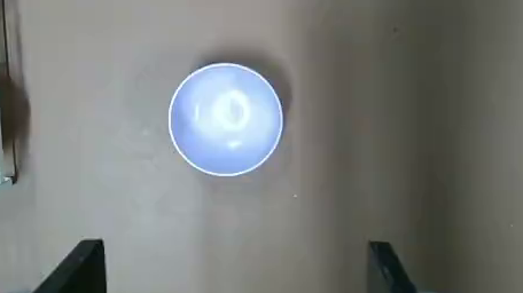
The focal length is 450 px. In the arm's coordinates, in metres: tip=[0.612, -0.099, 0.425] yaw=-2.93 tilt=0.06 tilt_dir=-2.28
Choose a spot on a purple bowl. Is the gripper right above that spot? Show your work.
Purple bowl: pixel (226, 117)
Spot straight below the gripper: (246, 115)
Offset right in the image: about -0.025 m
Offset up in the image: about -0.002 m
Image right, in the arm's axes = (cos(yaw), sin(yaw)) = (cos(-2.93), sin(-2.93)) = (-0.978, -0.210)
Image up, in the arm's axes = (-sin(yaw), cos(yaw)) = (0.210, -0.978)
Move = offset right * image right + offset up * image up = -0.025 * (-0.978, -0.210) + (-0.002) * (0.210, -0.978) = (0.024, 0.007) m
Goal = tip + move = (0.612, -0.099) + (0.024, 0.007) = (0.636, -0.092) m
Length of the move = sqrt(0.024^2 + 0.007^2) = 0.025 m
Lined up (within 0.02 m)? 0.025 >= 0.02, so no
